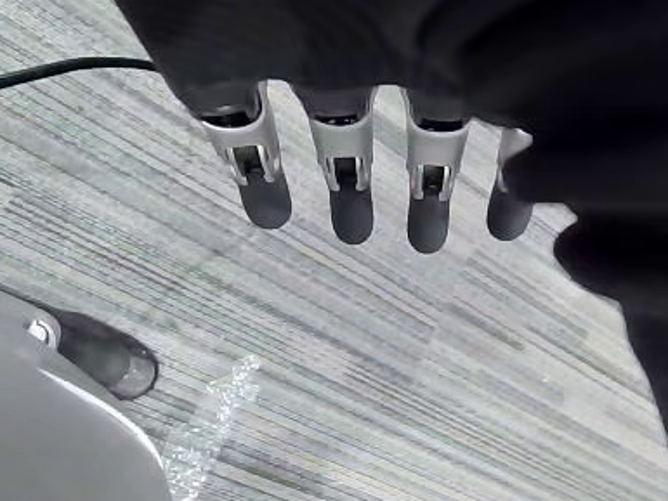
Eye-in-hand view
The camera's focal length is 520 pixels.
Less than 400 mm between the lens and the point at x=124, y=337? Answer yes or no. no
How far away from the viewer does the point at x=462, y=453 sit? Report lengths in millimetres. The camera is 670 mm from the point at x=462, y=453.
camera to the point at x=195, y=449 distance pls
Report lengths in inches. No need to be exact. 23 in or so.
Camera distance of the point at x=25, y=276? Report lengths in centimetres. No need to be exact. That's 54 cm.
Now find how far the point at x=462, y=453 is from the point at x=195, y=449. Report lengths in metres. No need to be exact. That's roughly 0.34 m.
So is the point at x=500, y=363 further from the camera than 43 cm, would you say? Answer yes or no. yes
